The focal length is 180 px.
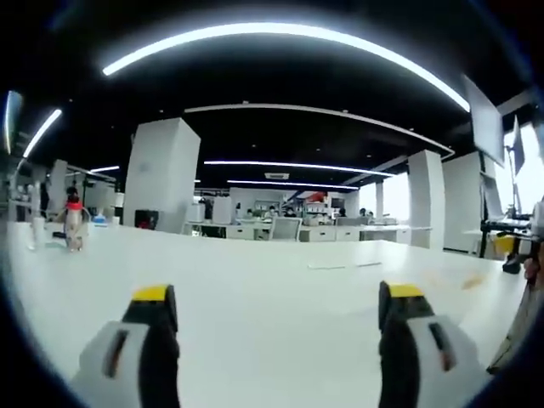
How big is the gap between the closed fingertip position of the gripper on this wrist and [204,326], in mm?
185

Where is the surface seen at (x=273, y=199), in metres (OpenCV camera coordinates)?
(-0.053, -0.128, 5.220)

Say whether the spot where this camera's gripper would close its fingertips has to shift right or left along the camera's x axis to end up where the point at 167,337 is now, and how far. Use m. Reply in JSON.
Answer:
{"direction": "left", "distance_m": 0.043}

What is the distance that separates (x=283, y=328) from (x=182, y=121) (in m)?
3.44

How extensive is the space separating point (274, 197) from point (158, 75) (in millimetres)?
4282

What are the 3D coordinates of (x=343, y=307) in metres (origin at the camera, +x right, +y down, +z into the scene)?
(0.131, 0.197, 0.281)

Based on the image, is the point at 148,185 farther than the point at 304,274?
Yes

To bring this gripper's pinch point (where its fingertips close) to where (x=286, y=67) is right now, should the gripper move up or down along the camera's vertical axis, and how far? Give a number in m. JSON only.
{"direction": "up", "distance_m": 1.789}

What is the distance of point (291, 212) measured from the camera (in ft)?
16.90

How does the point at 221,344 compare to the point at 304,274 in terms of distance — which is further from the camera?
the point at 304,274

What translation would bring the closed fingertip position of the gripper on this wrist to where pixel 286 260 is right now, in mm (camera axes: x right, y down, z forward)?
(48, 170, 546)

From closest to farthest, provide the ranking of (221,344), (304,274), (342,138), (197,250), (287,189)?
(221,344) < (304,274) < (197,250) < (342,138) < (287,189)

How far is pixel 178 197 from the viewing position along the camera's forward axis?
109.95 inches

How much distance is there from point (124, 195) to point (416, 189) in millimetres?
6543

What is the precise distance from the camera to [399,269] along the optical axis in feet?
1.52

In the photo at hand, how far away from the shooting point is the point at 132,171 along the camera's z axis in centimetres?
249.2

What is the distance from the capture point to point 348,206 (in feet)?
18.05

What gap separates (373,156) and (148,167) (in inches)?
209.31

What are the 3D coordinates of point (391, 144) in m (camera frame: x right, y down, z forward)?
(2.823, -1.427, 3.506)

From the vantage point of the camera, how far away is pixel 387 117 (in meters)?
2.55

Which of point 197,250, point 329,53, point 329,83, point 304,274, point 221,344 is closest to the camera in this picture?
point 221,344

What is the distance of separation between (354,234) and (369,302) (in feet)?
7.90

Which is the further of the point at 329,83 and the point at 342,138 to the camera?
the point at 342,138

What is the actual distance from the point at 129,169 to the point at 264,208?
3.70 metres

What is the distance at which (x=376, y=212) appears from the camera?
5.35 m

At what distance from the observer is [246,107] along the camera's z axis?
268.1 cm

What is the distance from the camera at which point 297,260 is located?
675 mm
